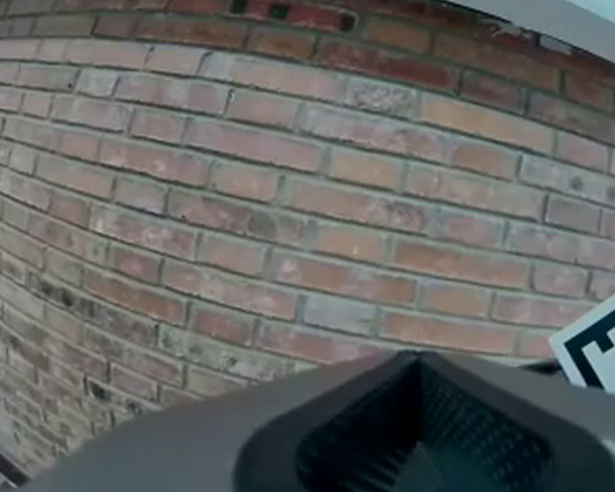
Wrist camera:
What's the depth to the spot at pixel x=494, y=160? Tell me briefly.

The camera is 39.3 centimetres from the spot at pixel x=494, y=160.

Would you say the spot at pixel x=396, y=168 sits under 20 centimetres away from the camera?

no

Along the viewing direction, how far away is the spot at pixel x=348, y=28? Tell me briefly.

41.4 centimetres.

Guess how far the spot at pixel x=394, y=143 is from the lens. Tell me briefly.

I'd say 42.2 centimetres.

what is distance between the spot at pixel x=494, y=160 and the spot at pixel x=396, y=168
Tell me briefly.

It's about 15.1 centimetres.

the spot at pixel x=519, y=308 further than 80 centimetres from cam

no

Depth of the spot at pixel x=452, y=269 from the viewer? Tell me briefly.

Looks like 42.5 centimetres.

How far apart, point to point, are the spot at pixel x=348, y=28 and the spot at pixel x=519, y=308? Tell me briefly.

About 51.3 centimetres.

